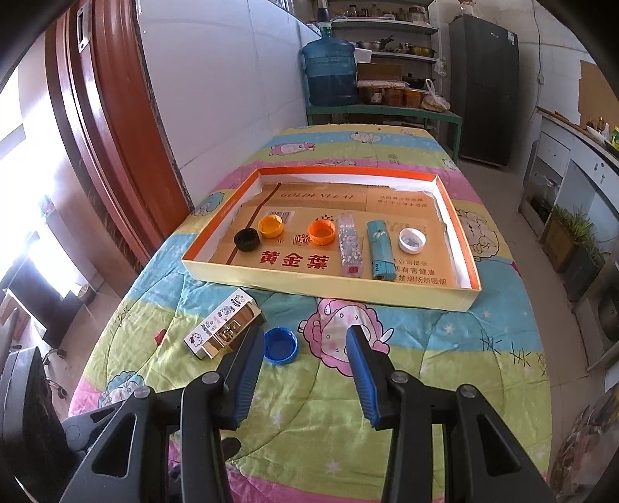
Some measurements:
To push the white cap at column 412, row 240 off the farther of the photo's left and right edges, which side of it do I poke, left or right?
right

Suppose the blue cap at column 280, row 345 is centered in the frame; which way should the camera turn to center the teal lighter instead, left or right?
right

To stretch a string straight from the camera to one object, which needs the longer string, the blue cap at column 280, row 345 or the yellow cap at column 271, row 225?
the yellow cap

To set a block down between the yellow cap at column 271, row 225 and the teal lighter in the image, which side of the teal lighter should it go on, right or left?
left

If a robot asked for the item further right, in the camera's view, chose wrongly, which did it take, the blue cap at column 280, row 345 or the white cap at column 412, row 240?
the blue cap

